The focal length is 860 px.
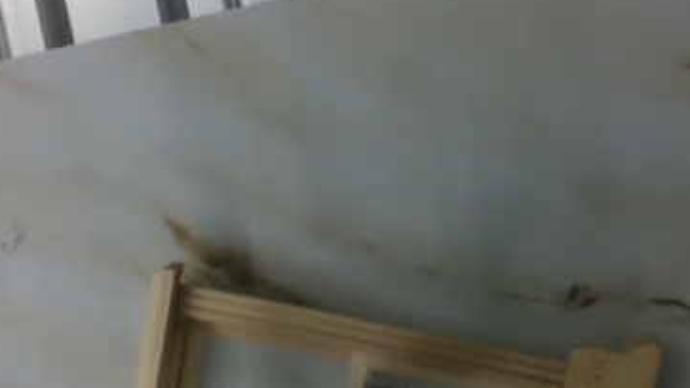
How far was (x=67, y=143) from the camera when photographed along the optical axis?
280 millimetres

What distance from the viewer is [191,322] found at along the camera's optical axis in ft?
0.897

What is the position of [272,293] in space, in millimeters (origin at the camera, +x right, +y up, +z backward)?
(-23, -32, -277)

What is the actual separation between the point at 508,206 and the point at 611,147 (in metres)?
0.035

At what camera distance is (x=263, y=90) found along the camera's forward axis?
0.270 metres

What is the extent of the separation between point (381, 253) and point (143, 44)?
0.333 ft

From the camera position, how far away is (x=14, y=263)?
28.6 cm

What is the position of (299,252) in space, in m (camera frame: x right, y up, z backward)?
(-0.015, -0.019, -0.275)

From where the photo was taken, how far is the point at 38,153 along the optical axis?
0.281 metres

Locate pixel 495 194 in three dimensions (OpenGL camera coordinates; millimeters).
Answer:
(46, 0, -265)

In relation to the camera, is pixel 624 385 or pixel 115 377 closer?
pixel 624 385

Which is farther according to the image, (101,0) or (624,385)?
(101,0)

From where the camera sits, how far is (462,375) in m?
0.262

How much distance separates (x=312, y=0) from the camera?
0.872 ft

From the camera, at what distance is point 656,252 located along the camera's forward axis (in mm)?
262

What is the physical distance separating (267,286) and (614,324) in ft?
0.354

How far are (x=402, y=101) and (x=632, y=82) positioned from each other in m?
0.068

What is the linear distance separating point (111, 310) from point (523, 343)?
134mm

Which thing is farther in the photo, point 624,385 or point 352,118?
point 352,118

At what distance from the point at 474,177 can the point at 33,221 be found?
14.6cm

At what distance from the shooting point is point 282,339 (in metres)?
0.270
